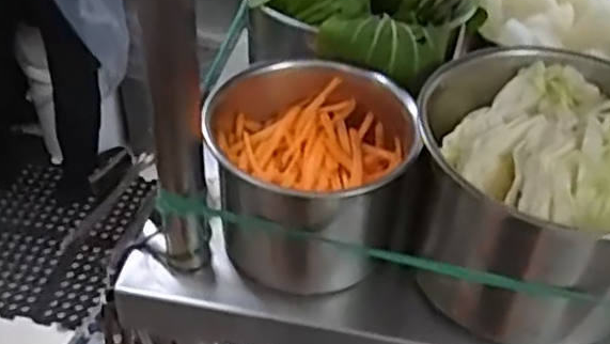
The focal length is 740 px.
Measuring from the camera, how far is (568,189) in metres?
0.387

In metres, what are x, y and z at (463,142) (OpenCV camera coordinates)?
(0.092, -0.017, 0.428)

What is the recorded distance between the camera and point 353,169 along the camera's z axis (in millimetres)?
420

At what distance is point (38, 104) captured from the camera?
1.988m

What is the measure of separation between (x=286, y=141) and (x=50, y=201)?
67.16 inches

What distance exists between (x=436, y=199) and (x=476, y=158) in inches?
1.49

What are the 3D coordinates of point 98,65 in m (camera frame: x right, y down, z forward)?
(-0.496, -0.253, 1.824)

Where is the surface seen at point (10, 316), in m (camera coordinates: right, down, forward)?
(-0.703, 0.348, 1.756)

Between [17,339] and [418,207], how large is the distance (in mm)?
1534

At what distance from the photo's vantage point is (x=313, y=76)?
45.1cm

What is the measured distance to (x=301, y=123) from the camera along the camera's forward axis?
445mm

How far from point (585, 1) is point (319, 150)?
208mm

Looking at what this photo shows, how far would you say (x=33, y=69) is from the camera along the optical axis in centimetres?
191.1

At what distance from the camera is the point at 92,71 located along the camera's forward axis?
1.843 meters

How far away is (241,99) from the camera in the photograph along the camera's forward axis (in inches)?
17.59

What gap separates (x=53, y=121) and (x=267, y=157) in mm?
1698

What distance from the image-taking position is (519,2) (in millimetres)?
495

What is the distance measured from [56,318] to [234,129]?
4.900ft
